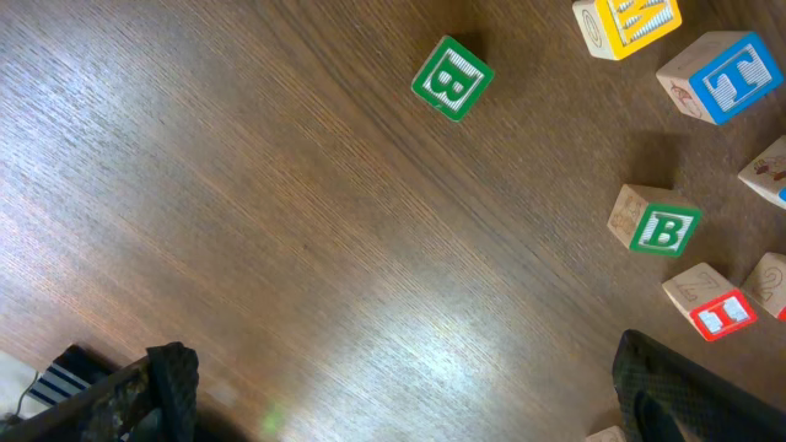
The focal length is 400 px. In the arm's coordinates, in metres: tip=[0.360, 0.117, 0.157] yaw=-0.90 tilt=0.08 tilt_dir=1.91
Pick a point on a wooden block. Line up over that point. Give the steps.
Wooden block: at (721, 74)
Spot straight below the gripper: (413, 165)
Offset right in the picture ≈ 0.141 m
Offset up in the picture ≈ 0.058 m
Picture right, in the arm's axes = (cos(yaw), sin(yaw)) = (cos(-0.90), sin(-0.90)) = (0.622, -0.783)
Picture up, in the arm's axes = (-sin(yaw), cos(yaw)) = (0.783, 0.622)
Move = offset right · picture right + offset up · picture up = 0.141 · (0.622, -0.783) + 0.058 · (0.783, 0.622) = (0.133, -0.074) m
Target = tip + move = (0.360, 0.117) + (0.133, -0.074) = (0.493, 0.043) m
Length of the move = √(0.133² + (-0.074)²) = 0.152 m
Lined up to begin with (within 0.02 m)? 0.152 ≥ 0.02, so no
